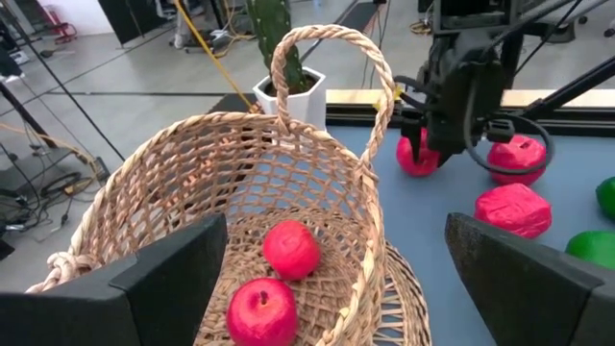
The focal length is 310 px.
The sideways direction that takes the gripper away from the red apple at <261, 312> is right.
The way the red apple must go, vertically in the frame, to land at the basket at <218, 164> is up.
